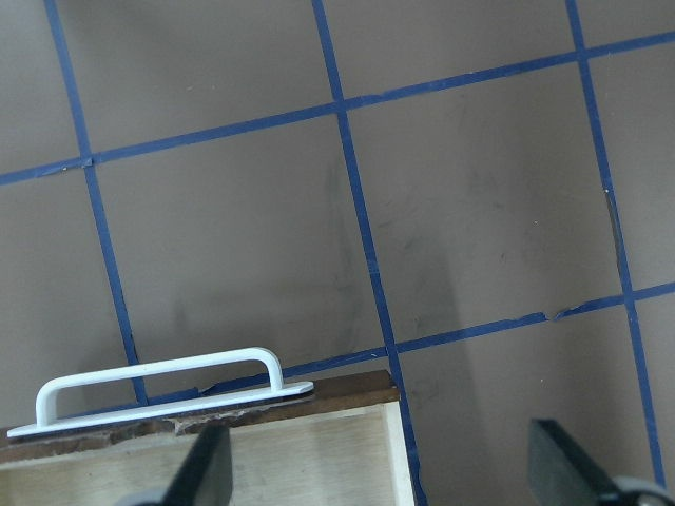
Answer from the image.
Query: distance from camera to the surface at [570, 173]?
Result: 0.474 m
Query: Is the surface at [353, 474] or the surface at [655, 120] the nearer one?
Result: the surface at [353, 474]
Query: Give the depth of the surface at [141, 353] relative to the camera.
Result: 0.470 m
